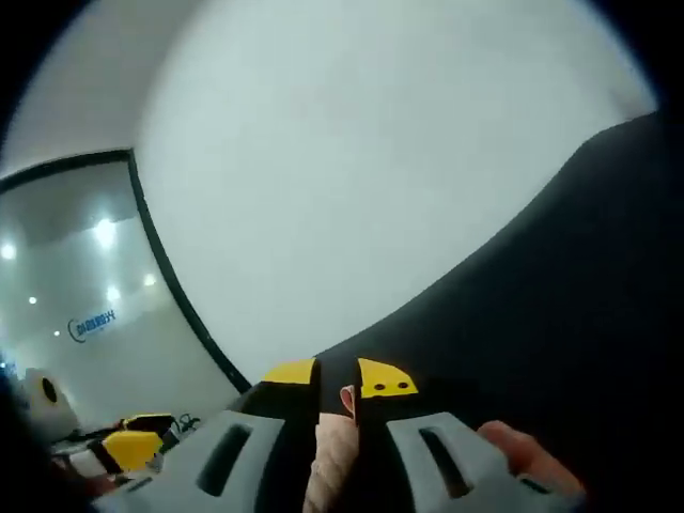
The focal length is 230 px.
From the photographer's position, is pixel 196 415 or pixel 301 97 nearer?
pixel 301 97

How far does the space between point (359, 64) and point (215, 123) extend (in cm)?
43.7

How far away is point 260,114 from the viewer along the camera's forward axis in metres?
0.429

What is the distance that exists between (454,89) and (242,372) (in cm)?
105.1

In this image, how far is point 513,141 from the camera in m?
0.247

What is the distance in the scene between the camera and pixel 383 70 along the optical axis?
297mm

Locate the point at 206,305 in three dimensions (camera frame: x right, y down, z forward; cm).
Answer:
(-49.0, 18.1, 70.8)

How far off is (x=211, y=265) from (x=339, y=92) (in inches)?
23.69

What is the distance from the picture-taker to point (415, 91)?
29.1 centimetres

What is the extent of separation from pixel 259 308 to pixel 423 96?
0.618 metres

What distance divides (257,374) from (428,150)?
0.839 meters

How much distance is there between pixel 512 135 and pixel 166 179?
1.077 metres

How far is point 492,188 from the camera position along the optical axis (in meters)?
0.289

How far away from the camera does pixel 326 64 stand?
334 millimetres

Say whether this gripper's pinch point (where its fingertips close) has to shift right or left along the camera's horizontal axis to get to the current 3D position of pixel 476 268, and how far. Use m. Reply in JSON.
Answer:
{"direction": "right", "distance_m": 0.174}

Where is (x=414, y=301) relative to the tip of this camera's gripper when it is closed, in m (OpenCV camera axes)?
(0.116, 0.025, 0.245)

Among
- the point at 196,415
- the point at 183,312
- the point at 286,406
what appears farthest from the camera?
the point at 183,312

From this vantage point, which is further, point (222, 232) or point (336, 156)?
point (222, 232)

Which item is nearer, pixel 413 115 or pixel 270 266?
pixel 413 115

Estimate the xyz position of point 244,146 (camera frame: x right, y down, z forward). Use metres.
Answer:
(-0.236, -0.265, 0.470)

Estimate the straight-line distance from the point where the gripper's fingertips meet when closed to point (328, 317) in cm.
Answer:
37.4

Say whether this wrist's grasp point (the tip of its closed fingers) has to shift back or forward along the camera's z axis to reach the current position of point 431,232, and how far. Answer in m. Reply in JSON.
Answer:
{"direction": "forward", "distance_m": 0.227}

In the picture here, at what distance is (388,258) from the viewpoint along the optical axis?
398mm

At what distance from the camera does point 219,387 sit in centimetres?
70.0

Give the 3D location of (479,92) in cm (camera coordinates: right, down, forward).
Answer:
(22.6, -26.7, 24.4)

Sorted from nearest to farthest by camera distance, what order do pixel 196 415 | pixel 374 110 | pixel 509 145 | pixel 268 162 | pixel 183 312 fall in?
1. pixel 509 145
2. pixel 374 110
3. pixel 268 162
4. pixel 196 415
5. pixel 183 312

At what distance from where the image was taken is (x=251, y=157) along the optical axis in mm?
467
